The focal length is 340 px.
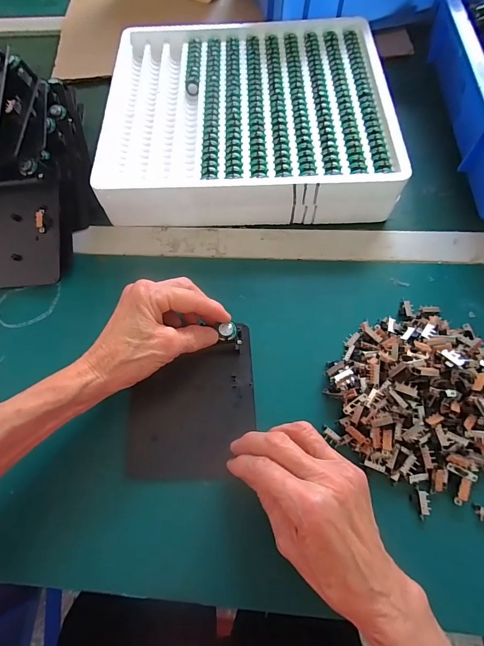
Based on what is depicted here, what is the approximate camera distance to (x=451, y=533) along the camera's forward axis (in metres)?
0.271

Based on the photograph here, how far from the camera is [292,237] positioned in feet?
1.244

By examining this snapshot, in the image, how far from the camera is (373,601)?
0.219m

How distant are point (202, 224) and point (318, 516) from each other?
299 mm

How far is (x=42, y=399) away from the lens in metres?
0.231

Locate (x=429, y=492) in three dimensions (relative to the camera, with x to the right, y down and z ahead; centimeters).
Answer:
(14.3, 12.9, 27.9)

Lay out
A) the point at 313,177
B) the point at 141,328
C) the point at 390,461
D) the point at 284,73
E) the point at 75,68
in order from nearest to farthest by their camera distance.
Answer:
the point at 141,328, the point at 390,461, the point at 313,177, the point at 284,73, the point at 75,68

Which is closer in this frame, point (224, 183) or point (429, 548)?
point (429, 548)

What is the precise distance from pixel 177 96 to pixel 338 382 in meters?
0.383

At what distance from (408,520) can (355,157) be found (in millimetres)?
335

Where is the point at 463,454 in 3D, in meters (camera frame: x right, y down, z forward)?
(0.170, 0.101, 0.283)

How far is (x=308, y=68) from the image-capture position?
42.5cm

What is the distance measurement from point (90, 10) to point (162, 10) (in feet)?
0.394

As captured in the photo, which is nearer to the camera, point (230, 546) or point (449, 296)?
point (230, 546)

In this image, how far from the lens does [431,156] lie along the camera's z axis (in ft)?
1.446

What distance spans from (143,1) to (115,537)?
31.16 inches

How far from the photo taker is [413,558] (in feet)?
0.874

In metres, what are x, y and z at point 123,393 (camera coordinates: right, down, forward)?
(-0.108, 0.063, 0.304)

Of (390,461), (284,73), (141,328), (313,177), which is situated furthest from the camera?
(284,73)

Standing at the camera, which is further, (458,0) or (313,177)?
(458,0)

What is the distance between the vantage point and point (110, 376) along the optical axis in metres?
0.247

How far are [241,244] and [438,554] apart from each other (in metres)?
0.311

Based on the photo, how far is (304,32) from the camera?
457 mm
